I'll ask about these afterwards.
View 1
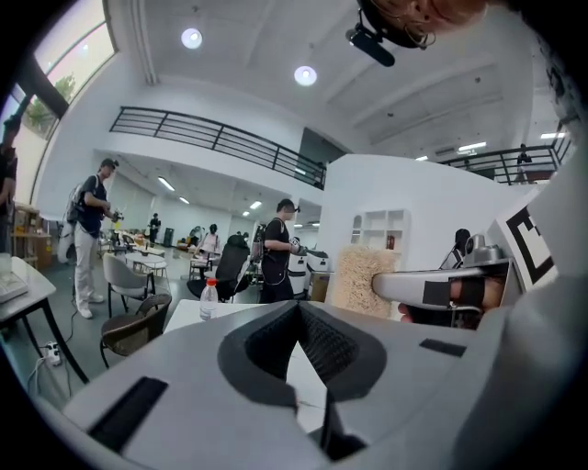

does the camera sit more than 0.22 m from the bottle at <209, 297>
yes
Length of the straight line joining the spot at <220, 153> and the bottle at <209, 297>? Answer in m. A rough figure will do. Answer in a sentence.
The distance from the spot at <220, 153> to the bottle at <209, 297> is 3.2 m.
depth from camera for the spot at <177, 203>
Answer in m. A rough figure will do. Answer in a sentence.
The camera sees the spot at <177, 203> at a depth of 4.3 m.
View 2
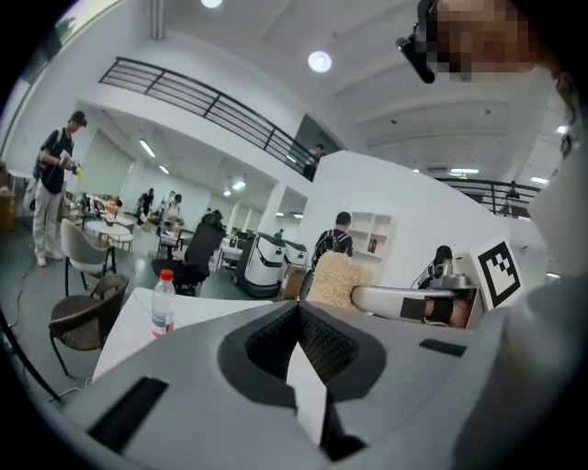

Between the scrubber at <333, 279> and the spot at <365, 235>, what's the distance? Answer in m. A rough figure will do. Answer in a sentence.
Taking depth into account, the scrubber at <333, 279> and the spot at <365, 235> are 2.3 m apart.
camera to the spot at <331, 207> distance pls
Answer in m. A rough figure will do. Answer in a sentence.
Relative to the camera, the spot at <331, 207> sits at a depth of 2.9 m.
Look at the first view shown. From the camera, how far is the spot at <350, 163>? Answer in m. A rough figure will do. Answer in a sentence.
The estimated depth of the spot at <350, 163> from the camera is 3.1 m.
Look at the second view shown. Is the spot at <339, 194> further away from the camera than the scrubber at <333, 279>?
yes
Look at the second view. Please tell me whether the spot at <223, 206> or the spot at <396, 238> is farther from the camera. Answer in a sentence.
In terms of distance to the camera, between the spot at <223, 206> and the spot at <396, 238> the larger belongs to the spot at <223, 206>.
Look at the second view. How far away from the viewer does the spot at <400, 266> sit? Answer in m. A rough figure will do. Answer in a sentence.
From the lens, the spot at <400, 266> is about 1.6 m away.
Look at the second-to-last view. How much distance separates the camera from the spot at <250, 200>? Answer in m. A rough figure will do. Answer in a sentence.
The spot at <250, 200> lies at roughly 4.2 m from the camera.
